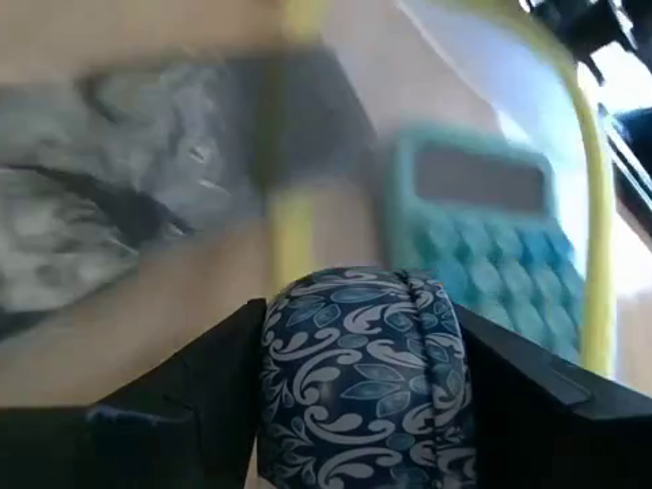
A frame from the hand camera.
Give the depth of the surface at (40, 94) relative to the camera.
Its depth is about 4.7 inches.

does the surface at (12, 370) exceed 5 inches in distance from the camera
Nope

If I'm looking through this camera, how far away is the surface at (60, 367)?
Maybe 4.0 inches.

I need to know which is nearer the camera, the surface at (321, 257) or the surface at (306, 315).
The surface at (306, 315), it seems.

What distance is there between the surface at (60, 367) and the surface at (306, 315)?
It comes to 2.5 inches.

From this vantage point, how far off is the surface at (223, 42)?
Around 7.0 inches.

